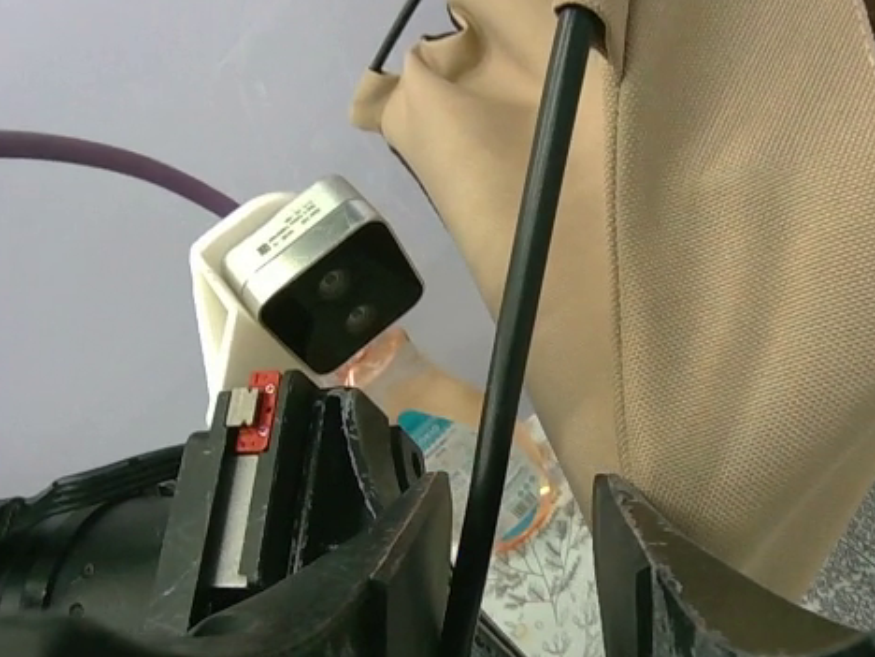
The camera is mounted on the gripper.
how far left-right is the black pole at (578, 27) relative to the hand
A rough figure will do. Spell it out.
Right eleven millimetres

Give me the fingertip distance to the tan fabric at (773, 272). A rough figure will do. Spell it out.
Sixty-seven millimetres

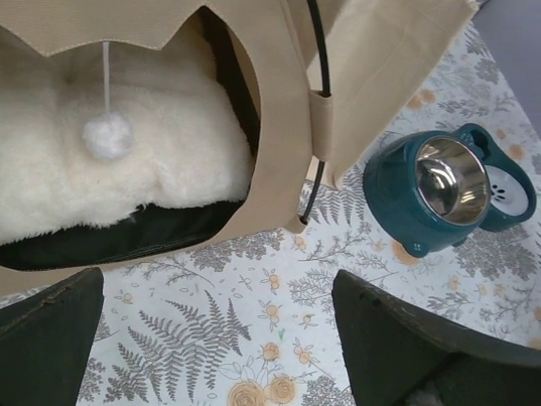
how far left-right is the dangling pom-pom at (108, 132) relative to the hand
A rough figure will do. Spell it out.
Left eighty-seven millimetres

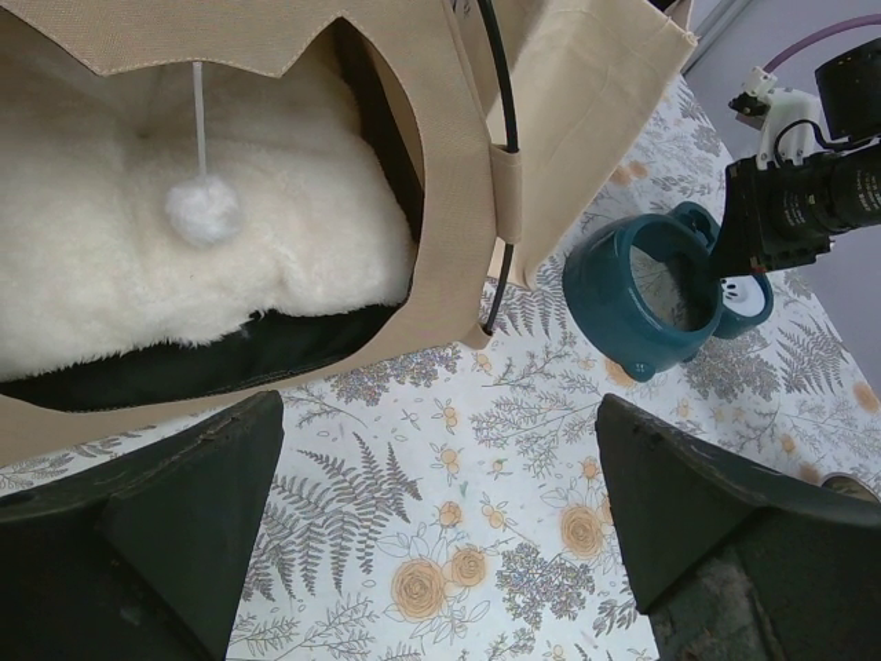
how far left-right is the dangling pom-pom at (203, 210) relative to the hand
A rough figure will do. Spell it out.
Left one hundred twenty-eight millimetres

